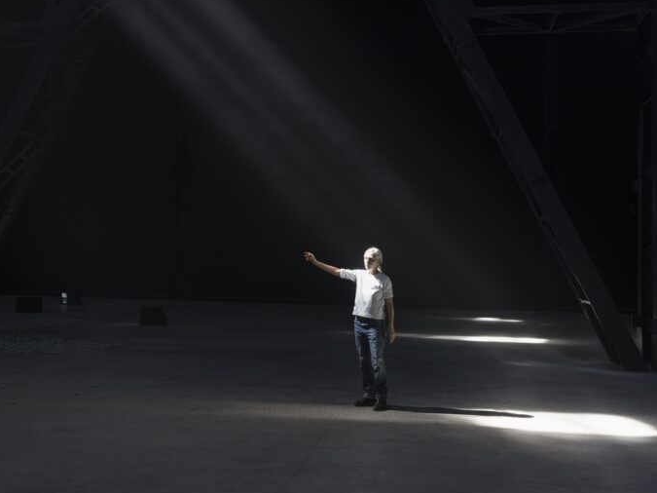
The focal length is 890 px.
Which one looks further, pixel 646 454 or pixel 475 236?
pixel 475 236

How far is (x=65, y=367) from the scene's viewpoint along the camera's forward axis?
532 inches

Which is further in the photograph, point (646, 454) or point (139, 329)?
point (139, 329)

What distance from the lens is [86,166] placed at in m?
32.5

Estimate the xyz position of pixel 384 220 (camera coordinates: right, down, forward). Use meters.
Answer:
(1.87, -0.86, 29.43)

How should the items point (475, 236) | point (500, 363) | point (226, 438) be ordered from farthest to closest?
point (475, 236) → point (500, 363) → point (226, 438)

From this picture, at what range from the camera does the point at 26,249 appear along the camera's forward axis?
33.4 meters

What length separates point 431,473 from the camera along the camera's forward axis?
7122mm

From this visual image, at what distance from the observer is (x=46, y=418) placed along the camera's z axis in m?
9.41

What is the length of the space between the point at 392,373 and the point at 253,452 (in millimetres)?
5752

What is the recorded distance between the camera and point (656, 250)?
13.7 m

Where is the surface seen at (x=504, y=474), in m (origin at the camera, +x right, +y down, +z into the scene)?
(1.41, 1.82, 7.10)

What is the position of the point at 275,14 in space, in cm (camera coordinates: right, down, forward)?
(-181, -800, 3052)

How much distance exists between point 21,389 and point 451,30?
8.28 meters

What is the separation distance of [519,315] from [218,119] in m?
12.3

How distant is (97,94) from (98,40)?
12.7 meters

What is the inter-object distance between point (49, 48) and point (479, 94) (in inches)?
370

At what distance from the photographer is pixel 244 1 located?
101 ft

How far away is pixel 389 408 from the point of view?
10278 mm

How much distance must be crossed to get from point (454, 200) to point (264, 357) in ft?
49.3

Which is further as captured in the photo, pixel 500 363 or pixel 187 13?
pixel 187 13

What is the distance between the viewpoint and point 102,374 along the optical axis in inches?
504

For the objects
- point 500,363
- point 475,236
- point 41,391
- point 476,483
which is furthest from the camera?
point 475,236
